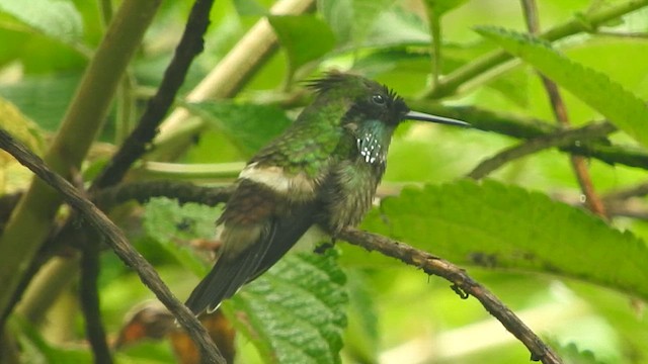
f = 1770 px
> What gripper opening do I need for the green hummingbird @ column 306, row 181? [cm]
2.3 centimetres.
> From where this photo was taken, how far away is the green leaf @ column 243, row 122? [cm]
37.6 centimetres.
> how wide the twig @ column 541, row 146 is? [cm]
0.3 centimetres.
